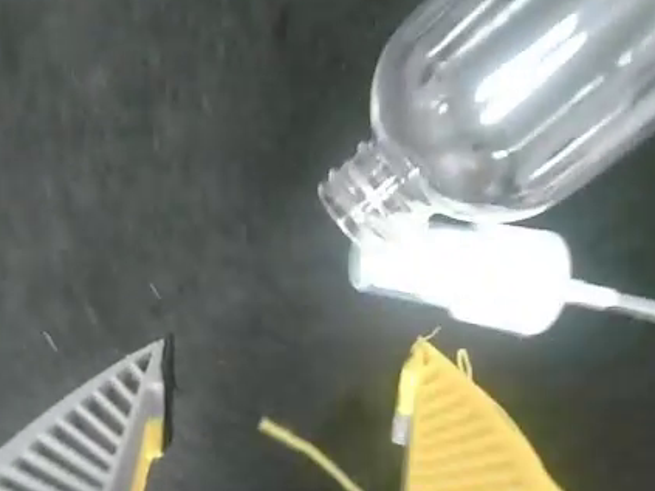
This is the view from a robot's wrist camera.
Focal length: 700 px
The spot at pixel column 448, row 476 is less than 0.21 m from camera, true? Reply YES or NO. YES
The spot at pixel column 109, row 89 and the spot at pixel column 612, row 231: which one is nearer to the camera? Tell me briefly. The spot at pixel column 109, row 89 is in front.
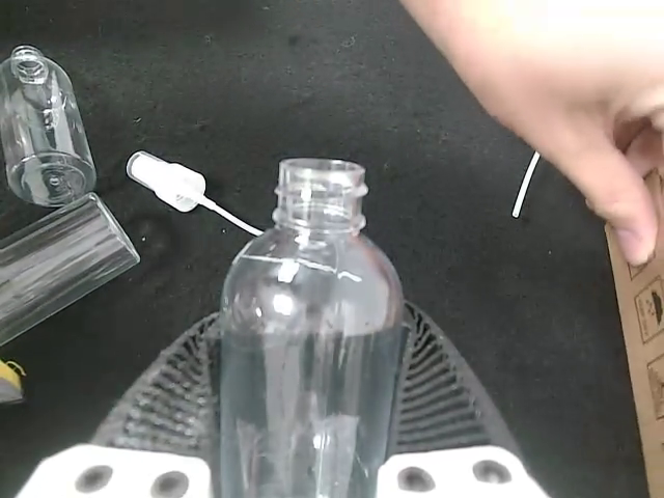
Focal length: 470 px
The spot at pixel column 189, row 278 is less than 0.58 m from camera, true? Reply YES or NO. YES
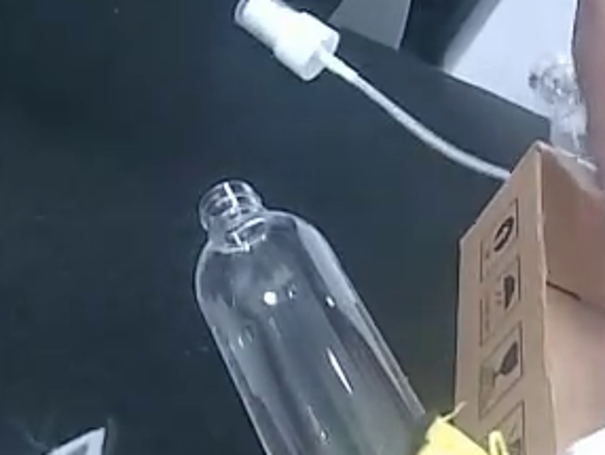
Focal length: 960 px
The spot at pixel column 375, row 58 is less than 0.2 m from camera, true? Reply YES or NO. NO
